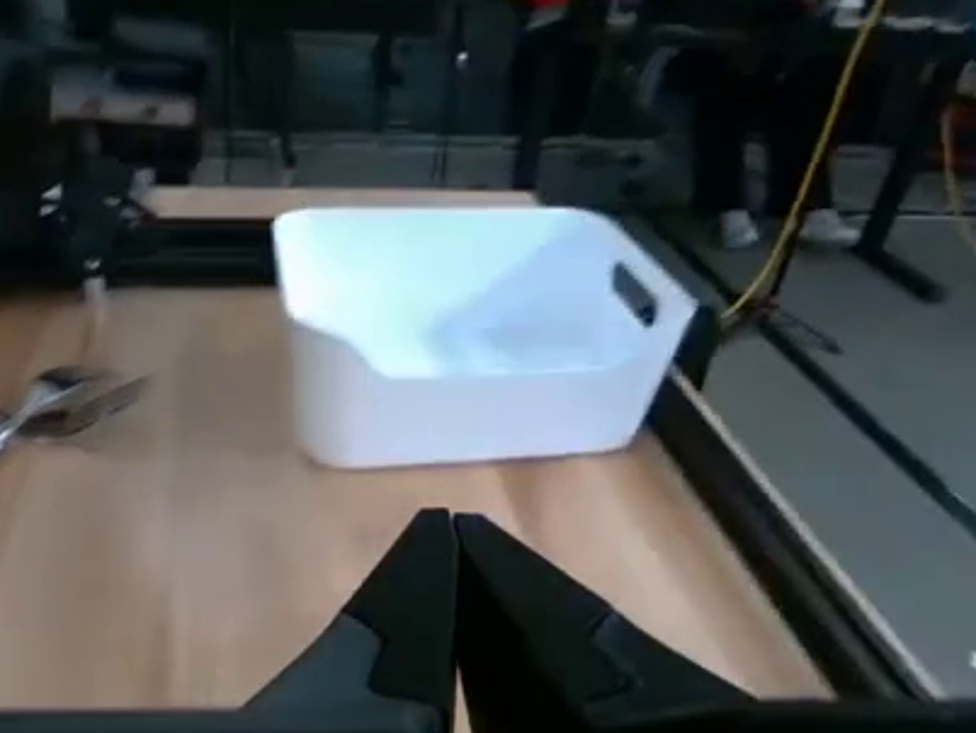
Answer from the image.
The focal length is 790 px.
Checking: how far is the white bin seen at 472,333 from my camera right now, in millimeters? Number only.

482

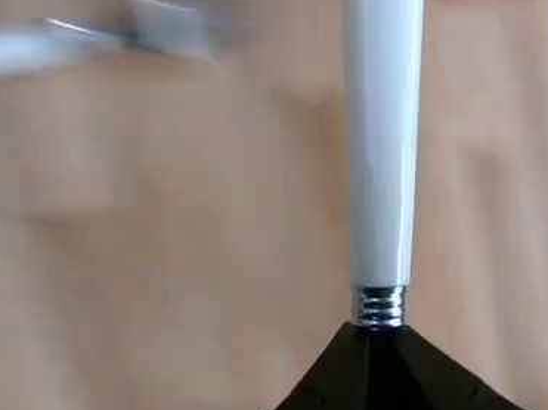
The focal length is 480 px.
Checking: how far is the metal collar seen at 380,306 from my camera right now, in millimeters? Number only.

101

